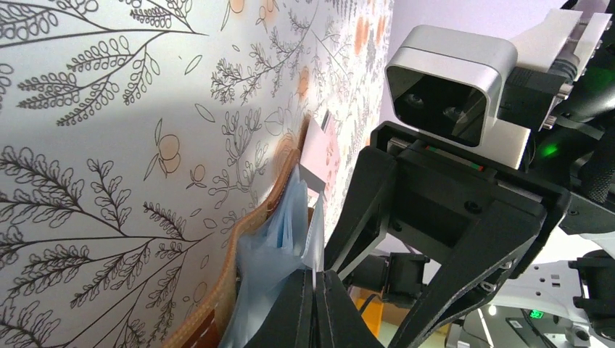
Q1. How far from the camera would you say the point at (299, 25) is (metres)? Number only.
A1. 0.188

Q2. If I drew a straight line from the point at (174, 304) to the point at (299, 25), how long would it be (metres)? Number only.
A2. 0.162

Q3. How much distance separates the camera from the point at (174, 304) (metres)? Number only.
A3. 0.123

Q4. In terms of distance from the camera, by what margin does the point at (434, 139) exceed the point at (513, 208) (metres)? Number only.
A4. 0.036

